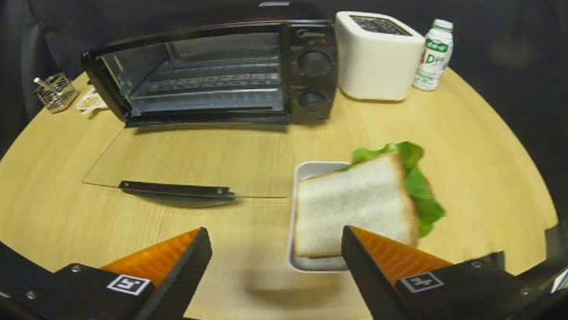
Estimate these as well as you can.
Operator: Checking: how far is point x=287, y=307 from my camera right now?
Robot: approx. 23.8 centimetres
Operator: If I'm looking through this camera, how far away is point x=231, y=93?
Robot: approx. 38.5 centimetres
Operator: Estimate, in the real 3D scene, the distance from point x=487, y=110 to point x=158, y=160.
Robot: approx. 62.8 centimetres
